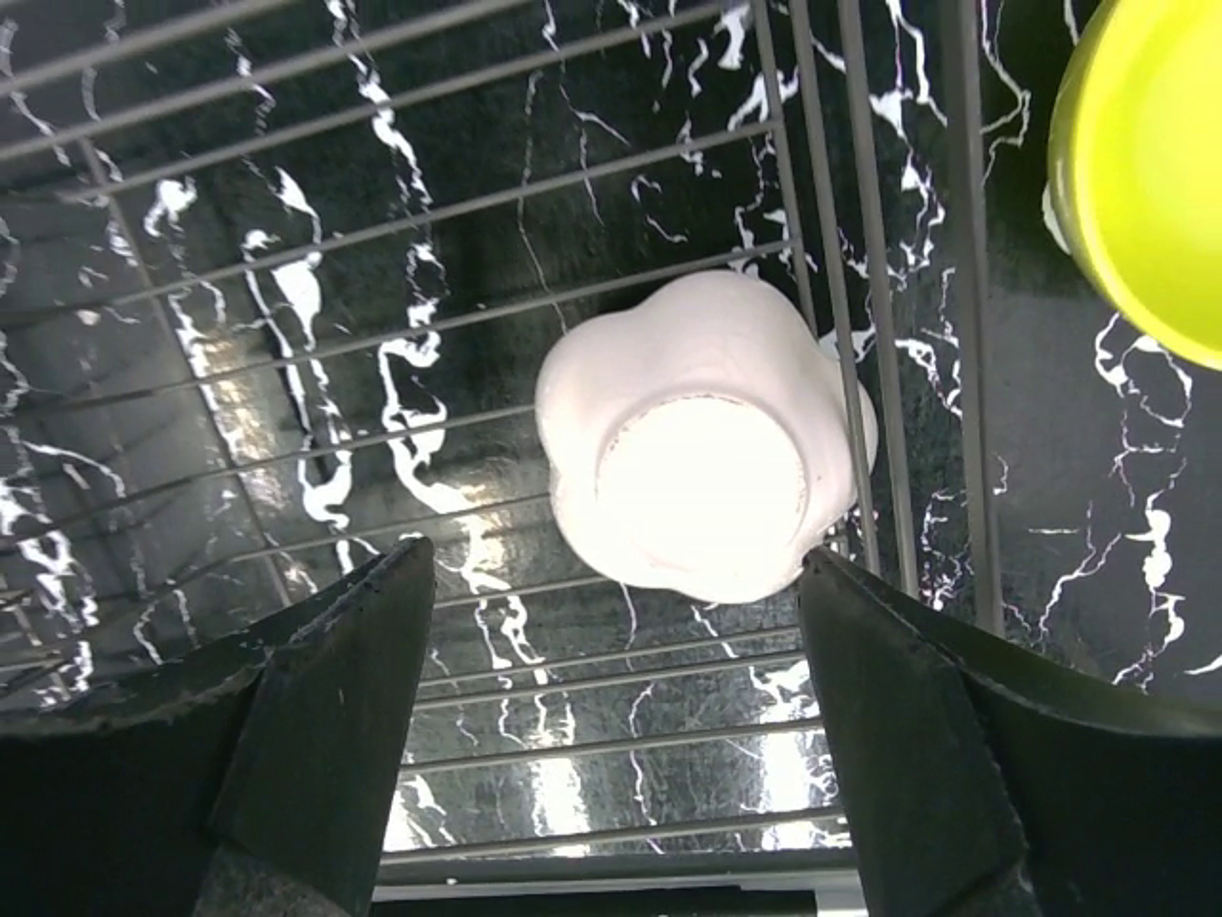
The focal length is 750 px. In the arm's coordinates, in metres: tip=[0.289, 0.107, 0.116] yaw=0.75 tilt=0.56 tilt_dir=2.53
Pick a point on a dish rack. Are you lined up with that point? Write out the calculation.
Dish rack: pixel (499, 868)
Spot straight below the gripper: (632, 491)
Gap right in the picture: about -0.070 m
Gap up in the picture: about -0.211 m
Picture right, in the arm's axes = (cos(yaw), sin(yaw)) = (cos(0.75), sin(0.75)) = (0.732, 0.682)
Picture up, in the arm's axes = (-sin(yaw), cos(yaw)) = (-0.682, 0.732)
Move = gap right * picture right + gap up * picture up = -0.070 * (0.732, 0.682) + (-0.211) * (-0.682, 0.732) = (0.093, -0.202) m
New position = tip + move = (0.289, 0.107) + (0.093, -0.202) = (0.382, -0.095) m
Length of the move = sqrt(0.093^2 + (-0.202)^2) = 0.222 m
Lined up (within 0.02 m)? 0.222 >= 0.02, so no
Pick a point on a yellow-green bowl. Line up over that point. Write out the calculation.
Yellow-green bowl: pixel (1135, 148)
Spot straight below the gripper: (632, 491)
Gap right in the picture: about 0.120 m
Gap up in the picture: about 0.081 m
Picture right, in the arm's axes = (cos(yaw), sin(yaw)) = (cos(0.75), sin(0.75)) = (0.732, 0.682)
Picture up, in the arm's axes = (-sin(yaw), cos(yaw)) = (-0.682, 0.732)
Move = gap right * picture right + gap up * picture up = 0.120 * (0.732, 0.682) + 0.081 * (-0.682, 0.732) = (0.033, 0.141) m
New position = tip + move = (0.289, 0.107) + (0.033, 0.141) = (0.322, 0.248) m
Length of the move = sqrt(0.033^2 + 0.141^2) = 0.145 m
Lined up before the move (within 0.02 m)? 0.145 >= 0.02, so no
